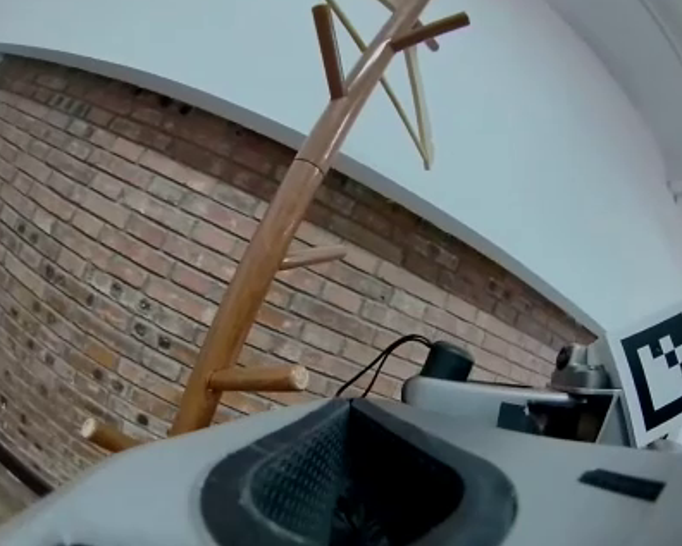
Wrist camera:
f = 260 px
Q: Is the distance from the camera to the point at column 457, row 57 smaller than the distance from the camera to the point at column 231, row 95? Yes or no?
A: No.
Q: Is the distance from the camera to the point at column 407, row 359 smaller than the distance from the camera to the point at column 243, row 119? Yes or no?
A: No.
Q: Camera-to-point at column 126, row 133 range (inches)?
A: 22.5
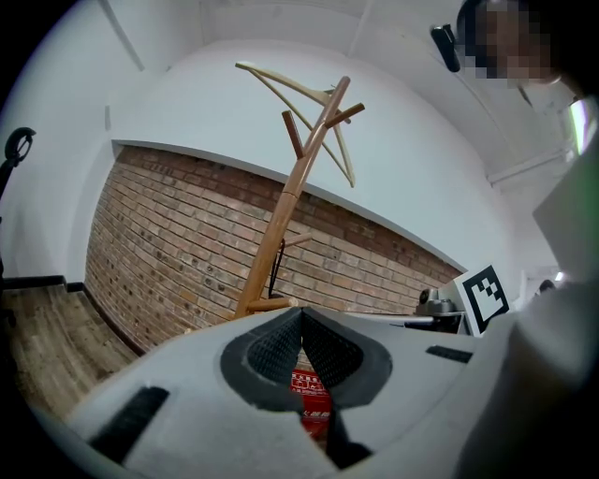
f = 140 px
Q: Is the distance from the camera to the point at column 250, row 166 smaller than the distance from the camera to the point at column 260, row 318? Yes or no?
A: No.
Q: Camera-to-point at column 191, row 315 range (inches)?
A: 23.1
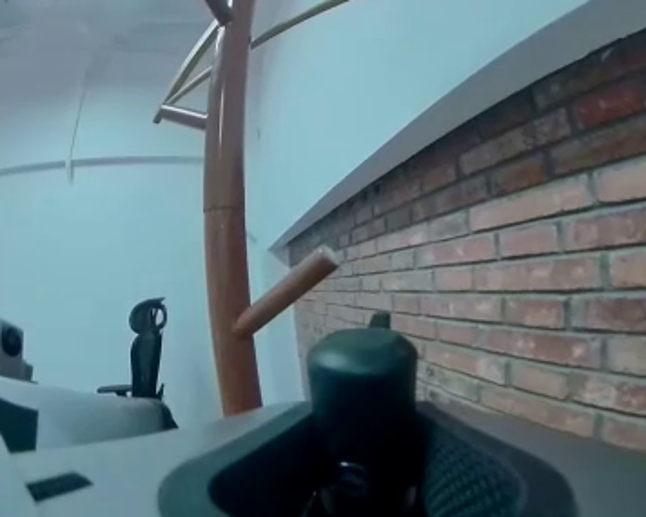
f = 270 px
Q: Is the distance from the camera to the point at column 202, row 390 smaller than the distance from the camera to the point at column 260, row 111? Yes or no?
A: Yes.
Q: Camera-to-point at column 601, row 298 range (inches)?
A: 10.3
